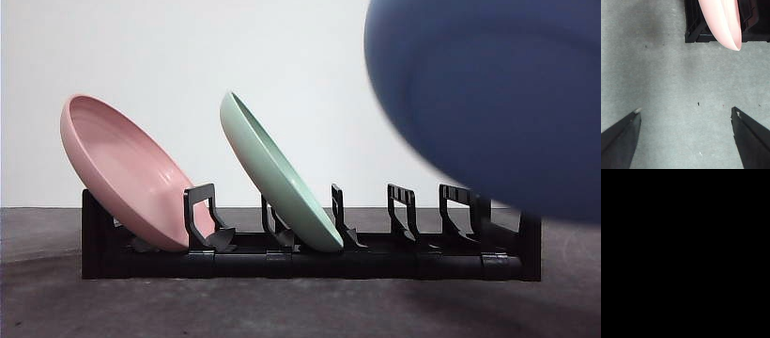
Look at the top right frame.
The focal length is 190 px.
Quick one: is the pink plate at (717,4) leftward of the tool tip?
Nope
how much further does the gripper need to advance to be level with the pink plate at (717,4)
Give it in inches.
About 3.8 inches
